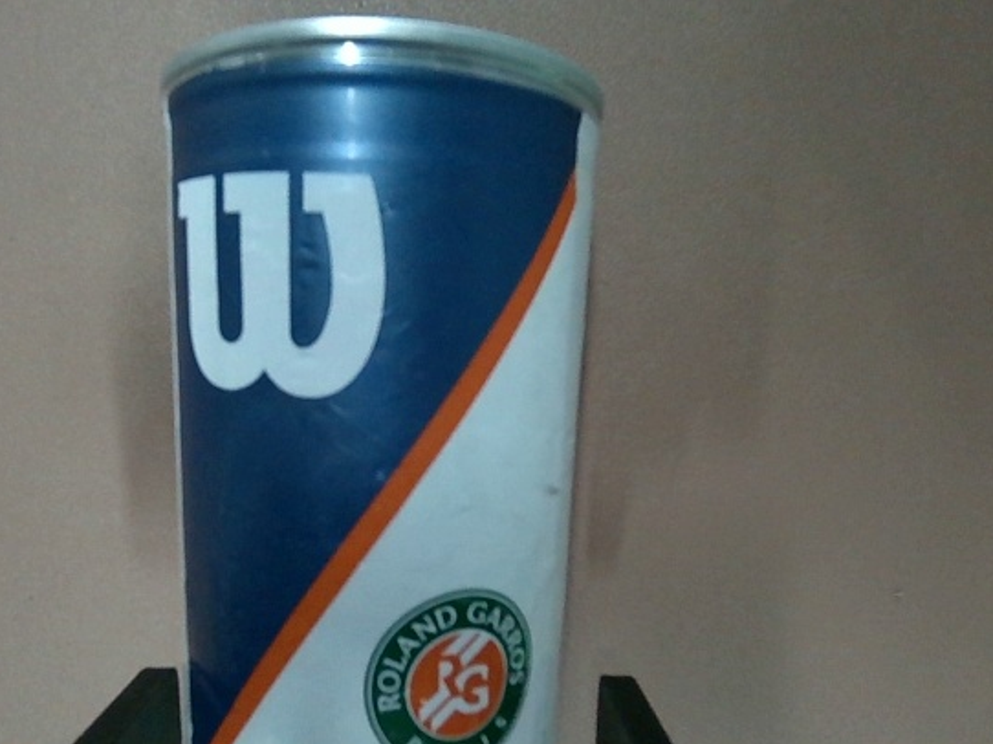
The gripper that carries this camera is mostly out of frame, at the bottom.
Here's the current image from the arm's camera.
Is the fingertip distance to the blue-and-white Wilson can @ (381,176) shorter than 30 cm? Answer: Yes.
